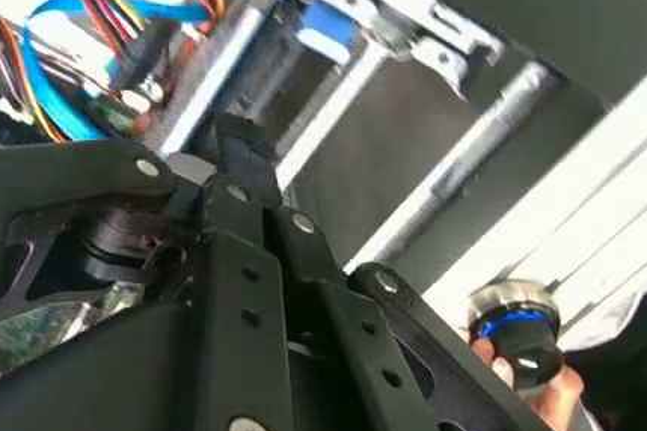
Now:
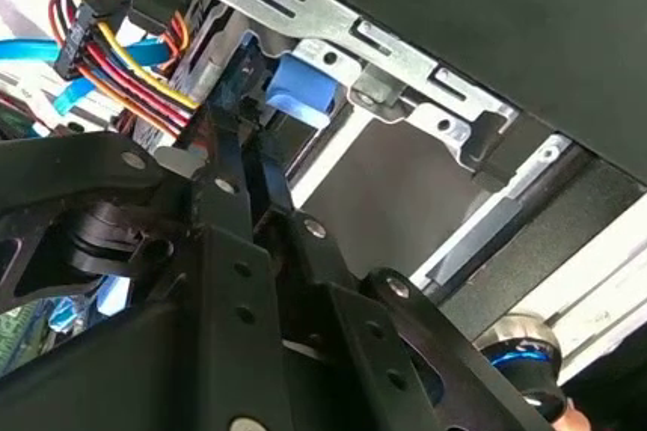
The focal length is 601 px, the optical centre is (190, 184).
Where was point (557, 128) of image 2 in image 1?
[536, 56]
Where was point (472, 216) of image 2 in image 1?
[467, 136]
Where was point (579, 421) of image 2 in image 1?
[574, 378]
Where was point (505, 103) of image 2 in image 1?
[493, 35]
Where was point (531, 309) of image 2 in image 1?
[531, 275]
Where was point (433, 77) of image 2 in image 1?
[434, 13]
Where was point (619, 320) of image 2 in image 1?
[615, 288]
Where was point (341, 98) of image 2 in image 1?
[359, 36]
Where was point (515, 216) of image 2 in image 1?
[503, 135]
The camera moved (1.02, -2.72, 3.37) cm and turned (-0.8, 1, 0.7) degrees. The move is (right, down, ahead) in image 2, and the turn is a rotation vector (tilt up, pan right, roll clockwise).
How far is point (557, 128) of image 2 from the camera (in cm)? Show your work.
Match in image 1: (536, 56)
Lens distortion: small
Corrected for the turn = (536, 56) rotated by (0.8, -1, -0.7) degrees = (522, 44)
Shift in y = 44 - 128 = -84 px
Pixels from centre = 44 - 184 = -140 px
Depth = (focal length * move down - pixels from centre * move ahead) / shift = (601 * (-2.72) - (-140) * 3.37) / (-84) = (-1634.72 - (-471.8)) / (-84) = -1162.92 / (-84) = 13.8 cm
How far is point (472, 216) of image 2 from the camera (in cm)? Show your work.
Match in image 1: (467, 136)
Lens distortion: small
Corrected for the turn = (467, 136) rotated by (0.8, -1, -0.7) degrees = (454, 125)
Shift in y = 125 - 216 = -91 px
Pixels from centre = 125 - 184 = -59 px
Depth = (focal length * move down - pixels from centre * move ahead) / shift = (601 * (-2.72) - (-59) * 3.37) / (-91) = (-1634.72 - (-198.83)) / (-91) = -1435.89 / (-91) = 15.8 cm
